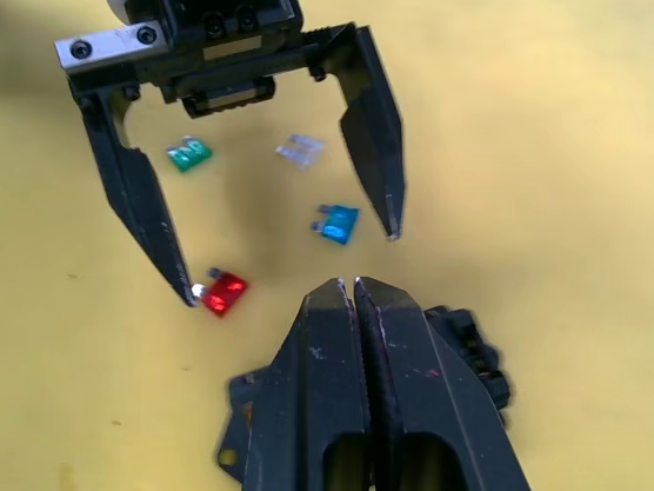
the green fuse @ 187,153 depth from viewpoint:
0.225 meters.
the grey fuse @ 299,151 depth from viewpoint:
0.236 meters.
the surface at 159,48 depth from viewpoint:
0.140 meters.
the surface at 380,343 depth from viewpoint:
0.071 meters.
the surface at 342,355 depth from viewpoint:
0.069 meters.
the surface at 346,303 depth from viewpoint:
0.081 meters.
